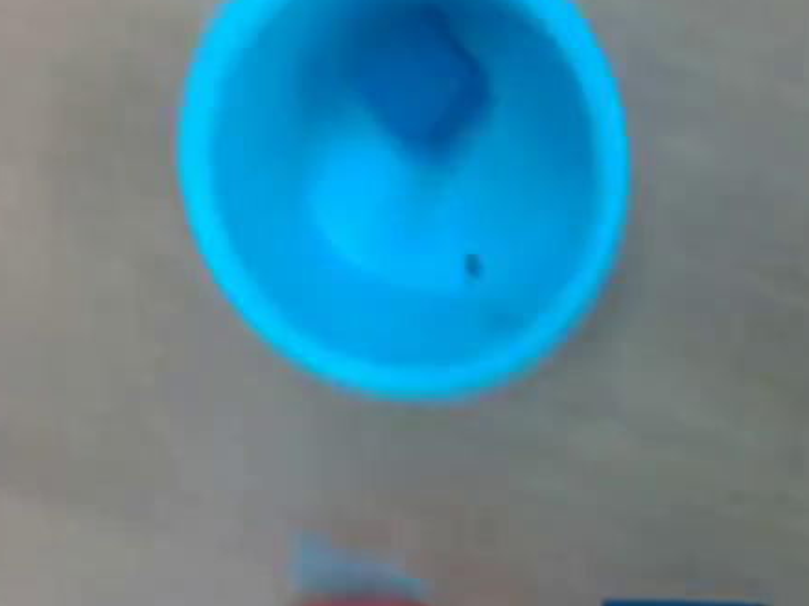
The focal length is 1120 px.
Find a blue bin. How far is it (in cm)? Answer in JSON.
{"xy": [402, 150], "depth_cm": 31.6}
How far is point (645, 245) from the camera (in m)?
0.32
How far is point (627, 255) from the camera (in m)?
0.32
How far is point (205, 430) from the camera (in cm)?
35.1
